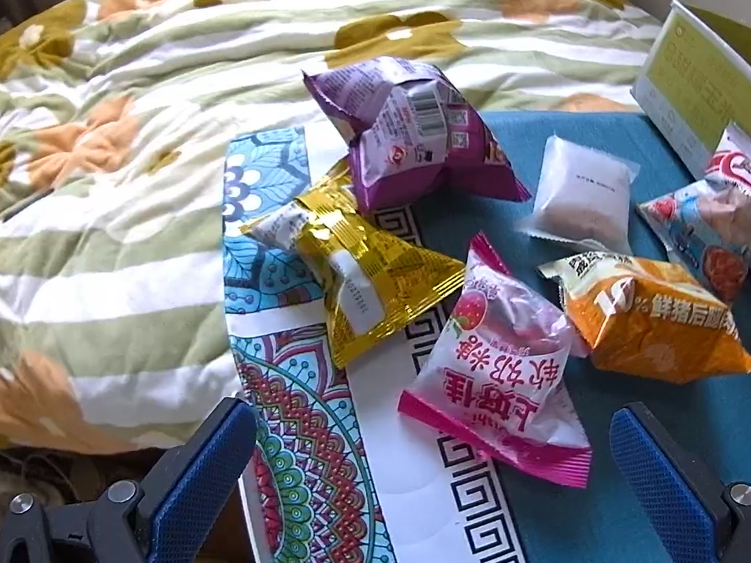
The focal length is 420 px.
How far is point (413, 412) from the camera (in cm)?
20.4
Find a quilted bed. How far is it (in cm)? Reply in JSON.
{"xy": [94, 174], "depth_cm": 49.0}
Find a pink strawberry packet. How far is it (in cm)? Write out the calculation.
Position in the image: (498, 372)
Edge pixels: (486, 455), (557, 308)
Apparent size = √((557 - 486)² + (455 - 308)²) = 163 px
Physical size ≈ 7.7 cm
Distance = focal length · physical size / apparent size = 420 · 7.7 / 163 = 19.8 cm
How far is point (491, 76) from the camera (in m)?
0.617
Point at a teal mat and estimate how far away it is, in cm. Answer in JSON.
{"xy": [696, 434], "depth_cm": 21.9}
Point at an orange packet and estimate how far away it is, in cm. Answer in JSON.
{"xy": [655, 321], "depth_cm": 18.3}
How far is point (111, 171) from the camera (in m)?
0.503
